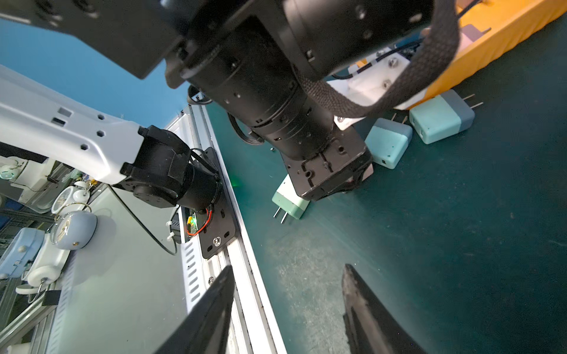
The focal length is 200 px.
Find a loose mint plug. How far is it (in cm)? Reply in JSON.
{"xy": [288, 201], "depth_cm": 25.9}
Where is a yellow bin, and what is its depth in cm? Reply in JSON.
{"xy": [491, 49], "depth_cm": 20.1}
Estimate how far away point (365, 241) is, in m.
0.22
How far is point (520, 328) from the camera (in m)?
0.15
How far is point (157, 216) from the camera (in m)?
0.42
